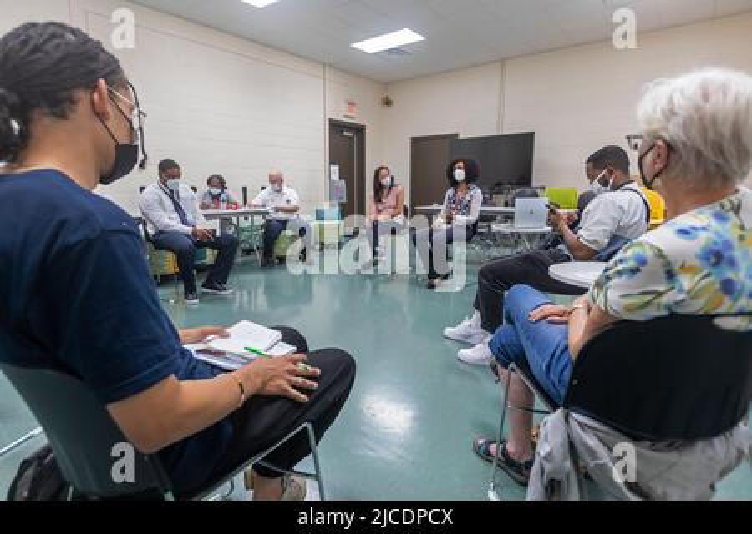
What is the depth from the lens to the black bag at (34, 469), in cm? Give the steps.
Edge pixels: (8, 489), (69, 489)
Physical size across the line of sight: about 12.3 cm
Size in pixels = 69 - 8 = 61 px
Focal length: about 410 px
Distance = focal length * physical size / size in pixels = 410 * 12.3 / 61 = 82.7 cm
